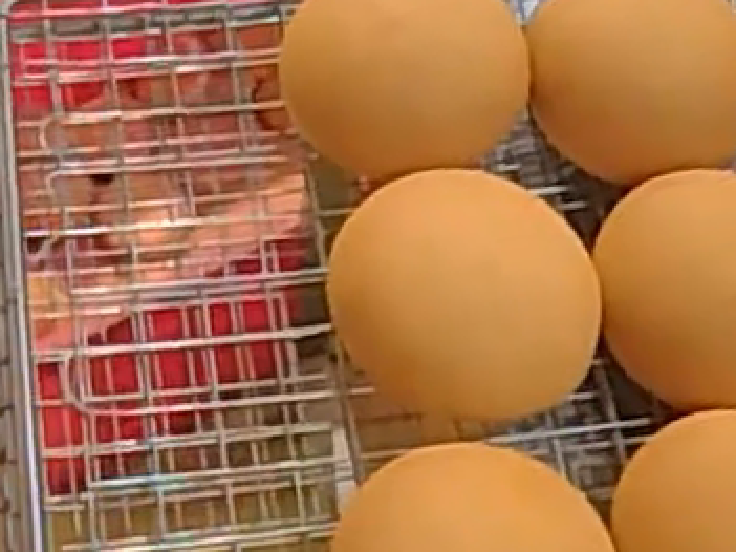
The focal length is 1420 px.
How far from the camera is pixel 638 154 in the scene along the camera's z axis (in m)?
0.611

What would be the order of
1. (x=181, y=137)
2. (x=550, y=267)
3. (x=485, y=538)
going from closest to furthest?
1. (x=485, y=538)
2. (x=550, y=267)
3. (x=181, y=137)

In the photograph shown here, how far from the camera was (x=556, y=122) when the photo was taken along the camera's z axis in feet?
1.998

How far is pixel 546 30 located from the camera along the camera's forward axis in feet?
1.956

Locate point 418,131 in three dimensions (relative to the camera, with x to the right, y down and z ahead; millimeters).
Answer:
(20, -60, 590)

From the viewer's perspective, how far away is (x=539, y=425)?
0.568 m

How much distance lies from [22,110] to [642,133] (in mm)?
260

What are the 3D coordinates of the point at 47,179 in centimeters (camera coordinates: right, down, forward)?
(-13.3, -4.0, 57.7)

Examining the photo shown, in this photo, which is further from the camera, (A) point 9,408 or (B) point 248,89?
(B) point 248,89

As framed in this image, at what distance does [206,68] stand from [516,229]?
6.09 inches

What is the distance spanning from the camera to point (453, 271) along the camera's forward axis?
1.777 ft

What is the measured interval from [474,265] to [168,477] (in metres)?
0.140

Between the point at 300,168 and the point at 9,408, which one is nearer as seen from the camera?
the point at 9,408

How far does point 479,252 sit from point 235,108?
0.424 ft

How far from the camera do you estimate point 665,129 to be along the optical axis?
60.5 centimetres

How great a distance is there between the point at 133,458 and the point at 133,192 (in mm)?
114

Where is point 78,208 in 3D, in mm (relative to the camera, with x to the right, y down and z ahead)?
(-119, -27, 574)

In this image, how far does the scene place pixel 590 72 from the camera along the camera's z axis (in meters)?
0.598

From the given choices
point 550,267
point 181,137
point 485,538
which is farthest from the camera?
point 181,137

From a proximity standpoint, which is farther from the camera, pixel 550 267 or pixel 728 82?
pixel 728 82

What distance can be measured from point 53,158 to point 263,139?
89mm

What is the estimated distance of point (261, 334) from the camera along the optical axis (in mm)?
563

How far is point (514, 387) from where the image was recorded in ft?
1.785
